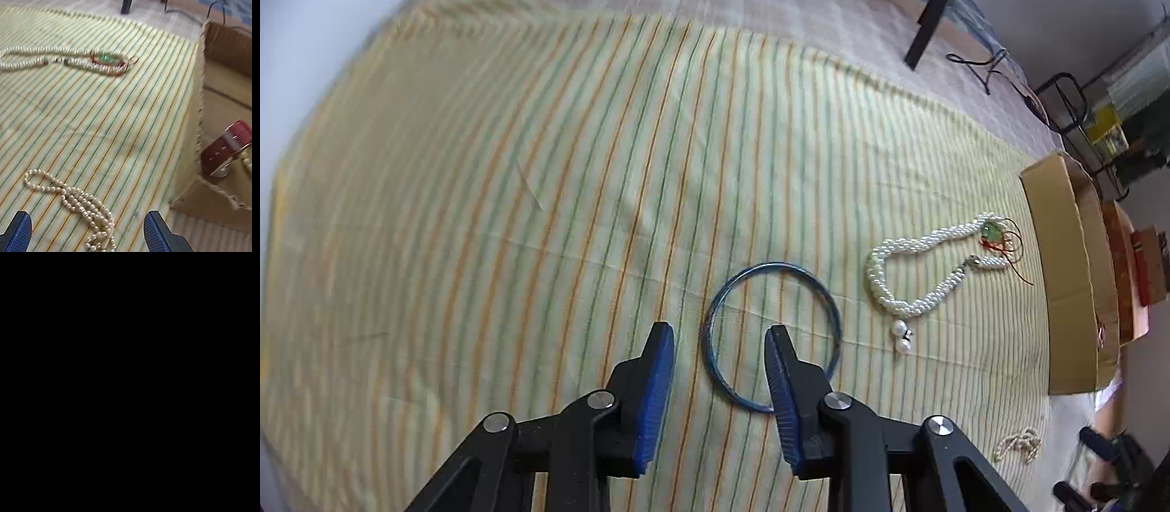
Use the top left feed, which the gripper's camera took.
The red watch at (230, 144) is at a depth of 159 millimeters.
From the camera, the spot at (90, 150) is more distant than the cardboard box at (247, 217) by 67 millimeters.
The camera depth at the spot at (206, 227) is 173 millimeters.
